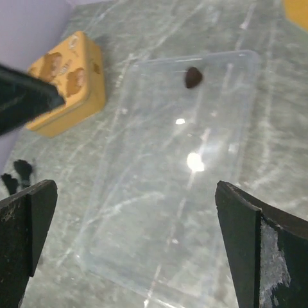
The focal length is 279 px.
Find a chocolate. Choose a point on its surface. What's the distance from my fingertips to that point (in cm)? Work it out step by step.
Where the fingertips would meet: pixel (135, 187), depth ≈ 14.9 cm
Chocolate: pixel (192, 77), depth ≈ 45.3 cm
Forward = object depth − fingertip depth = 45.3 − 14.9 = 30.4 cm
Right of the fingertips ≈ 8.2 cm
Down from the fingertips ≈ -14.2 cm
Total distance = √(forward² + right² + down²) = √(30.4² + 8.2² + (-14.2)²) = 34.5 cm
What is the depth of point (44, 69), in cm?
61.2
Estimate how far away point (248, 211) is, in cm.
10.3
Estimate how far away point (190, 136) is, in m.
0.44
